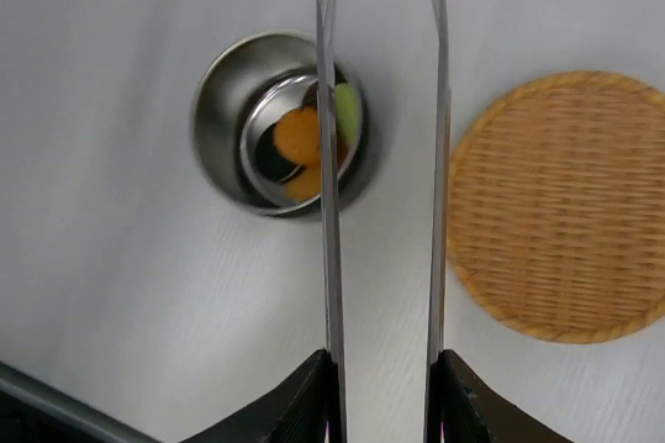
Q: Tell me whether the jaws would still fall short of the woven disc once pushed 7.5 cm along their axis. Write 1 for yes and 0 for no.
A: 1
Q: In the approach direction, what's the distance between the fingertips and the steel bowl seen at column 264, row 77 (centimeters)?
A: 26.5 cm
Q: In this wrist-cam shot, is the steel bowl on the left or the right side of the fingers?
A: left
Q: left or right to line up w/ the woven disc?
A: right
